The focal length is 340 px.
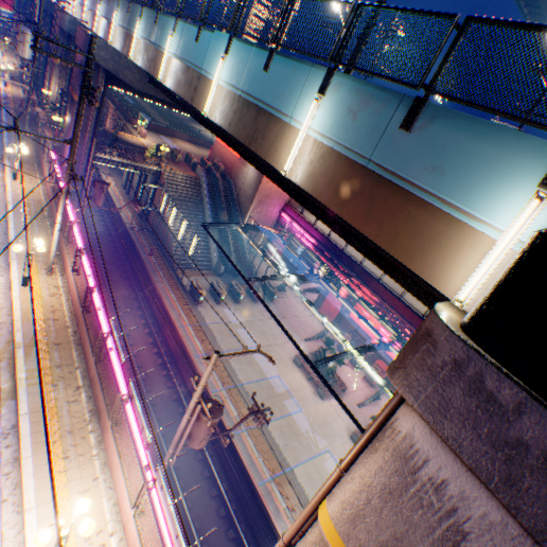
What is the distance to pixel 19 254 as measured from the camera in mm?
16107

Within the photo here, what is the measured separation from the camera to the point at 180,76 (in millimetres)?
13192

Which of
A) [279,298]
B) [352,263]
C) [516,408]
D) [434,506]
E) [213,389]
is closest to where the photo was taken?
[516,408]

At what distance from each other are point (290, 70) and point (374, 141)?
11.5 feet

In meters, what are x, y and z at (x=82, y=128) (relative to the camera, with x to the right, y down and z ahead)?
(-14.15, -10.83, 25.47)

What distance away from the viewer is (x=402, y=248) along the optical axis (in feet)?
19.5

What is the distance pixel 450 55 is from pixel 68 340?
14597 mm

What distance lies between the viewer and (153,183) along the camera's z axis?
35.4m

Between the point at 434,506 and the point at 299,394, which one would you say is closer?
the point at 434,506

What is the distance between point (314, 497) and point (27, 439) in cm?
832

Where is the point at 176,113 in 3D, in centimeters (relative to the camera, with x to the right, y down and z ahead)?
(-1904, -3175, 6685)

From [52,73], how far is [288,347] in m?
35.7

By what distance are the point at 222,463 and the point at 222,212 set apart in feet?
81.2

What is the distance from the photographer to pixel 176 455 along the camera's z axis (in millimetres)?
11279

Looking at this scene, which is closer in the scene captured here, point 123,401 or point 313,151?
point 313,151

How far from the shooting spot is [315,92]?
760 cm

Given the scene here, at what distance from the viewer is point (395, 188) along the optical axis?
6047 mm

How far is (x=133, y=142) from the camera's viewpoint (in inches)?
1495

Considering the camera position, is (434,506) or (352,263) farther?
(352,263)

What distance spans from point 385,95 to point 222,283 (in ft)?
91.7

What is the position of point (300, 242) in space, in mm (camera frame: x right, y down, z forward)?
(2603, -3012, 31584)

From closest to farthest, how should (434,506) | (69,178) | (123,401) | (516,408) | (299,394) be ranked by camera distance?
1. (516,408)
2. (434,506)
3. (123,401)
4. (69,178)
5. (299,394)

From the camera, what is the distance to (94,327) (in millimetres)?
13008
